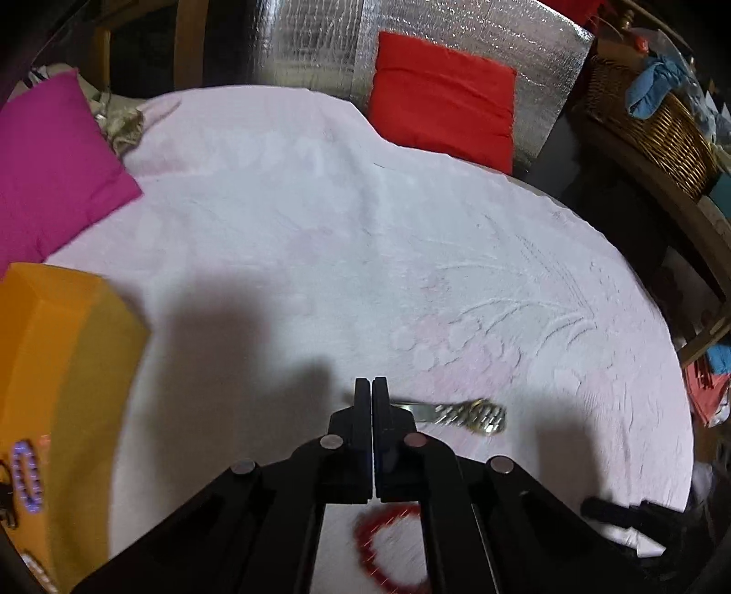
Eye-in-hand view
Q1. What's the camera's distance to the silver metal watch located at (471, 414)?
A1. approx. 16.8cm

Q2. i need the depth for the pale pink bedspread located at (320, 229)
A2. approx. 25.1cm

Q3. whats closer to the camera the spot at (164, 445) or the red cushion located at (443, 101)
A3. the spot at (164, 445)

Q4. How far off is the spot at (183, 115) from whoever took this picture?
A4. approx. 30.6cm

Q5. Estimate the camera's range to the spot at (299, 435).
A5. approx. 14.6cm

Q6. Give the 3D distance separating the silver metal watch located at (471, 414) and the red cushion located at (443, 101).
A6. approx. 68.7cm

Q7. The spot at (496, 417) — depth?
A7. approx. 16.7cm

